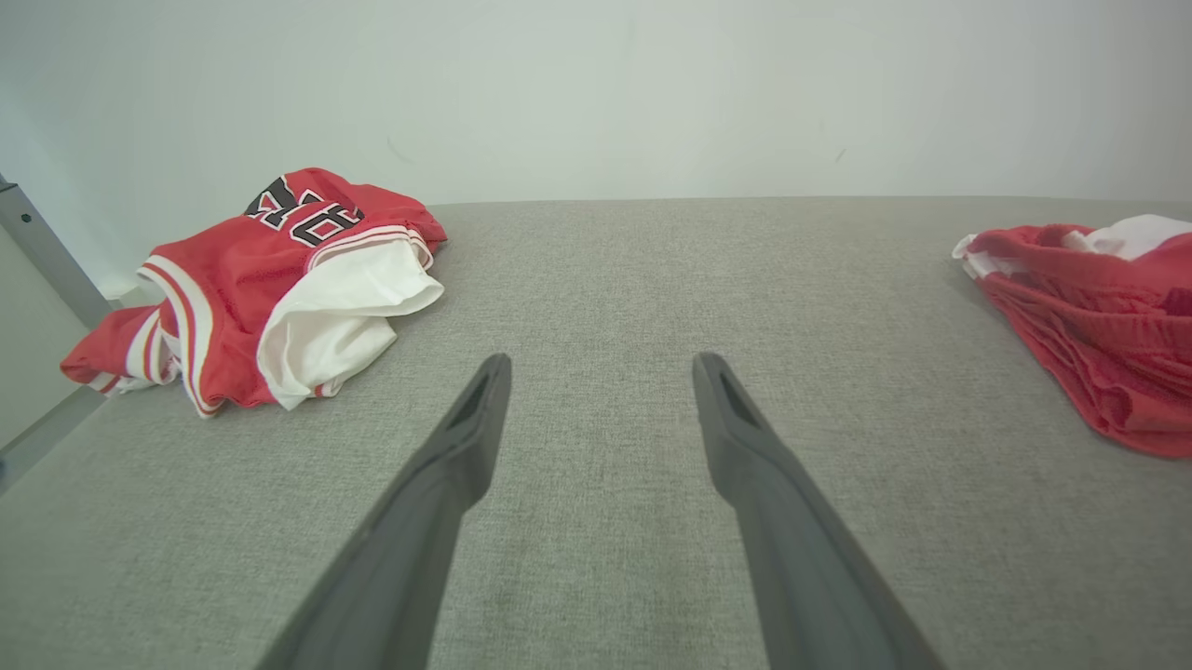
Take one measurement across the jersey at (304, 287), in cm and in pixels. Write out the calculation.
Physical span ~ 22.9 cm
Endpoints: (121, 393), (432, 214)
Span in the image = sqrt((432 - 121)**2 + (393 - 214)**2) = 359 px
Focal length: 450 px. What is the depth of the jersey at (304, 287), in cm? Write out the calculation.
Distance = focal length * physical span / span in the image = 450 * 22.9 / 359 = 28.7 cm
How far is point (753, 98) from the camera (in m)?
0.540
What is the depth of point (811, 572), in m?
0.061
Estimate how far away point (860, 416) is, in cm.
20.2
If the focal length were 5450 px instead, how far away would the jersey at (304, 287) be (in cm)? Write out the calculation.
Distance = focal length * physical span / span in the image = 5450 * 22.9 / 359 = 347.6 cm
